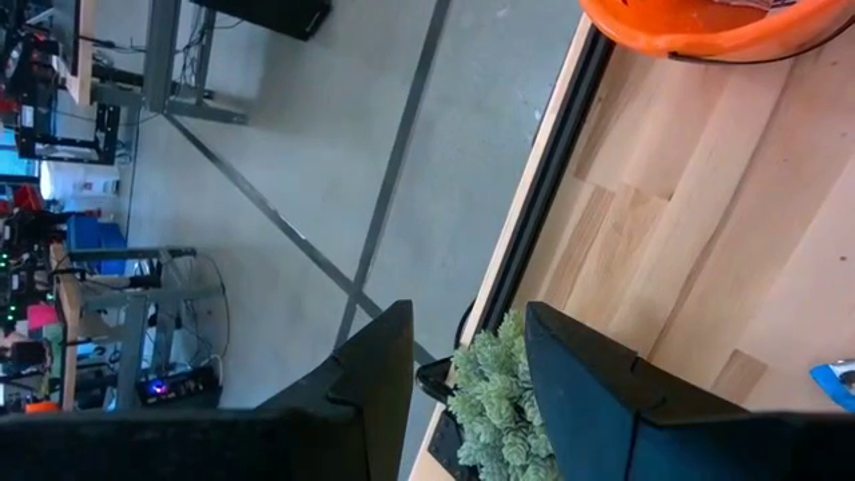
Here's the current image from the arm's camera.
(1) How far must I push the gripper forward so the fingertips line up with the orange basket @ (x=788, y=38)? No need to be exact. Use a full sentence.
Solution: Along where the gripper points, the separation between its tips and the orange basket @ (x=788, y=38) is 13 cm.
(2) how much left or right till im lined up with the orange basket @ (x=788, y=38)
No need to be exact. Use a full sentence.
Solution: The lateral move that lines the hand up with the orange basket @ (x=788, y=38) is 16 cm to the right.
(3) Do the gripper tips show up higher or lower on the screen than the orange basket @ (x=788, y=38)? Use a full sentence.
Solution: In the picture, the gripper tips appear lower than the orange basket @ (x=788, y=38).
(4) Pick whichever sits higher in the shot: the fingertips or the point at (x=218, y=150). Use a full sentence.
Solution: The point at (x=218, y=150) is higher in the shot.
